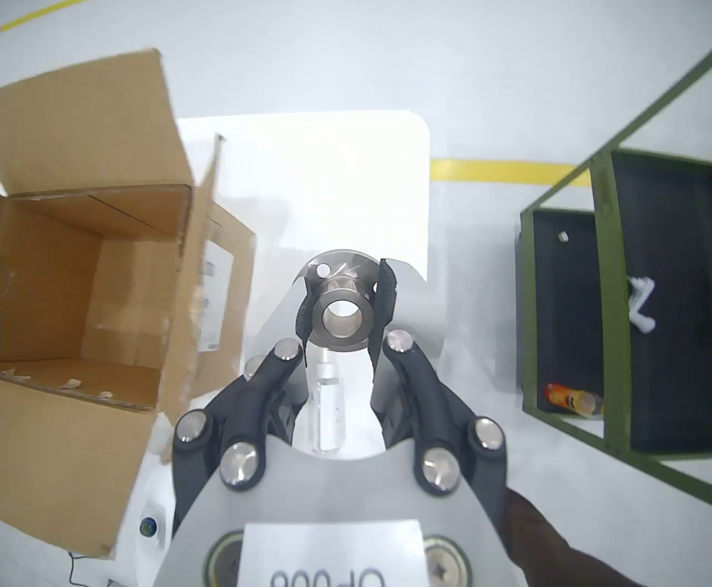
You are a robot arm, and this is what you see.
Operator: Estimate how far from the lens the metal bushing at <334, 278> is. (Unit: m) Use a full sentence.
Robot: The metal bushing at <334, 278> has a depth from the camera of 0.128 metres.
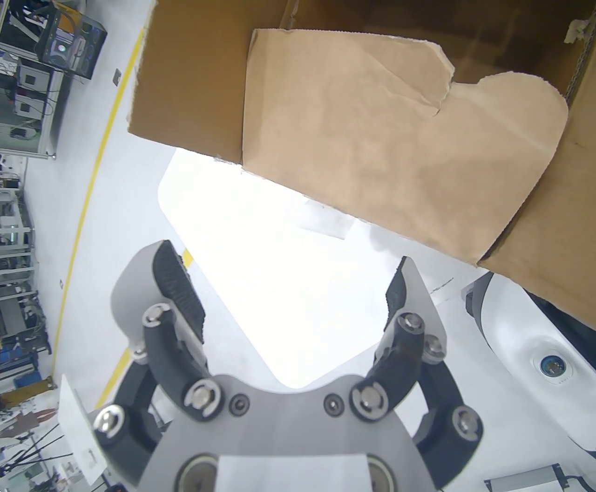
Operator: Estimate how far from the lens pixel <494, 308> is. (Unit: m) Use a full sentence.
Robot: Pixel <494, 308> has a depth from the camera of 0.527 metres.
